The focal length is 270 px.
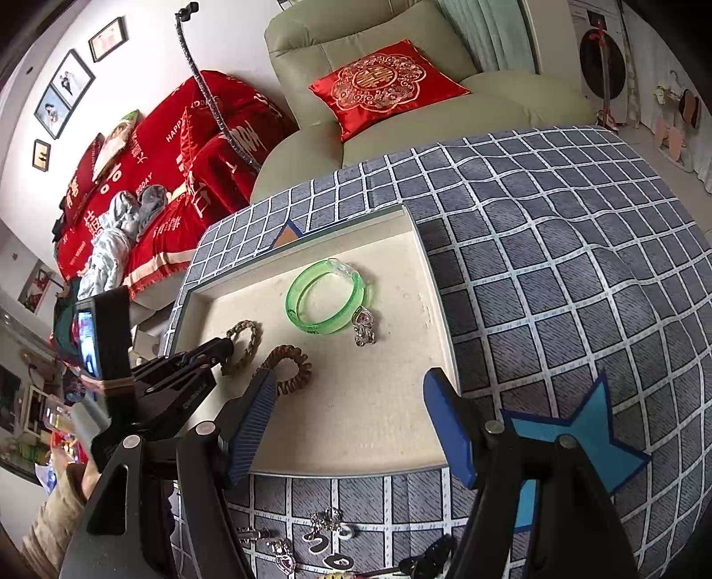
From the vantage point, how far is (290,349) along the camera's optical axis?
21.1cm

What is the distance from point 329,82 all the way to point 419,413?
3.283 ft

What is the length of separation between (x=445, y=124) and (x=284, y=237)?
47.8 centimetres

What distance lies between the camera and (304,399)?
208 mm

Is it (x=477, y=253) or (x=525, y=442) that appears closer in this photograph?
(x=525, y=442)

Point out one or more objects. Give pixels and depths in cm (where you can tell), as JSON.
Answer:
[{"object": "cloth", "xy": [556, 276], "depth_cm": 17.2}, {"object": "red-covered sofa", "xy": [156, 147], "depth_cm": 106.7}, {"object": "red cushion", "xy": [383, 85], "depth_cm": 61.0}, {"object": "rope bracelet", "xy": [243, 339]}]

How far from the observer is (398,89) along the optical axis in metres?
0.599

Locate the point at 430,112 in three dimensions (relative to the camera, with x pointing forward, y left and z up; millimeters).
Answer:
(556, -212, 493)

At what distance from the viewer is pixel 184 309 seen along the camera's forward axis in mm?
304

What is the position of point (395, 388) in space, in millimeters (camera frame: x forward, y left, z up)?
(185, -33, -59)

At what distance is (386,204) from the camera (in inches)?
11.47

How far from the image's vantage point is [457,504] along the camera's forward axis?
0.128 meters

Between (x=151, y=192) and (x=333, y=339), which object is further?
(x=151, y=192)

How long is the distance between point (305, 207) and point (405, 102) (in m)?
0.533

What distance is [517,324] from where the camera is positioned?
0.563 ft

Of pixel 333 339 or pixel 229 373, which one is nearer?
pixel 333 339

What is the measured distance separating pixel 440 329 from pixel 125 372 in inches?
8.19

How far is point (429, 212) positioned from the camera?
260 mm
